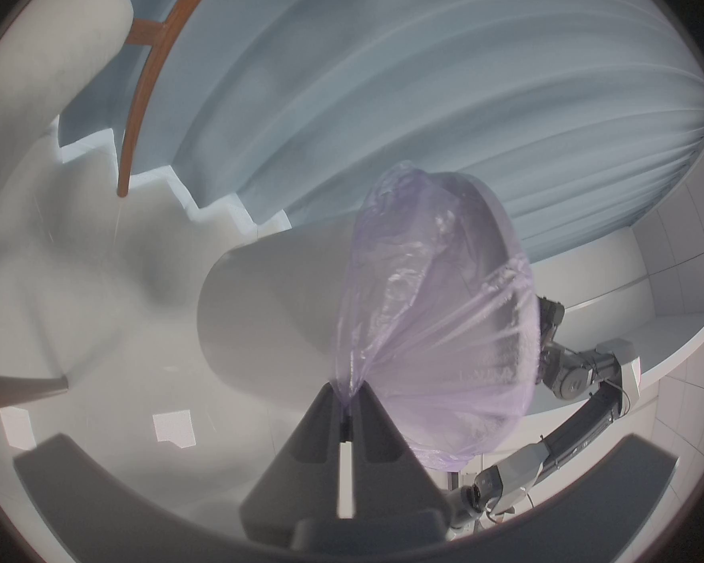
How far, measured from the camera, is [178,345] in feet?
1.169

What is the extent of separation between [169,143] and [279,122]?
0.284 metres

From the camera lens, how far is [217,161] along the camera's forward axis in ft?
1.141

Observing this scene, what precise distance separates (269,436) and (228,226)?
2.031 feet

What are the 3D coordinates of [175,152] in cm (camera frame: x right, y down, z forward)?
(-43.2, -31.7, 34.4)

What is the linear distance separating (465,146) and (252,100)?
50.8cm

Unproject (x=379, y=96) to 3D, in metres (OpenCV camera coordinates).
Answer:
(0.060, -0.369, 0.321)

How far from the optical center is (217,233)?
50.7 cm

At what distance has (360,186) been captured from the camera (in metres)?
0.587

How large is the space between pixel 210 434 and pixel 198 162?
63.3 cm

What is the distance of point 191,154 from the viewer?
1.139 ft

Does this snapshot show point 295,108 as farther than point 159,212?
No

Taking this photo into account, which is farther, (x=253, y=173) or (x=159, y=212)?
(x=253, y=173)

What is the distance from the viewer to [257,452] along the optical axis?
42.2cm

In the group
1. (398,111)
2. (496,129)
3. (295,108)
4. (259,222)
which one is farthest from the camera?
(259,222)

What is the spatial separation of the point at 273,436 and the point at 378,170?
824 millimetres

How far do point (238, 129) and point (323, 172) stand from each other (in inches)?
8.38

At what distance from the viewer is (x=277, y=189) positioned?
50.6 cm

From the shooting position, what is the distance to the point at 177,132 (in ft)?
0.959

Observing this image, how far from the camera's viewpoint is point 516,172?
544mm

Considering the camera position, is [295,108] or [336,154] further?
[336,154]

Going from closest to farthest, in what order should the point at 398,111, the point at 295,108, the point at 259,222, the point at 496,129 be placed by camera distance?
1. the point at 295,108
2. the point at 398,111
3. the point at 496,129
4. the point at 259,222

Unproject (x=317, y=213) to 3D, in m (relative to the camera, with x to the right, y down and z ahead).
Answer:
(-0.119, -0.231, 0.679)
